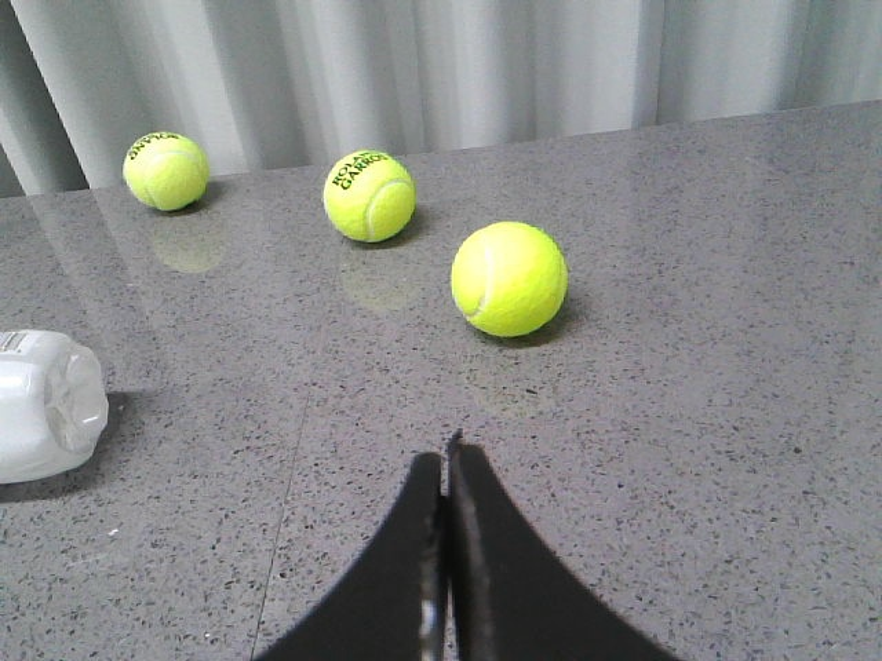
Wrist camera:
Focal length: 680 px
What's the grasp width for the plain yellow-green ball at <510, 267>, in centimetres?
6.5
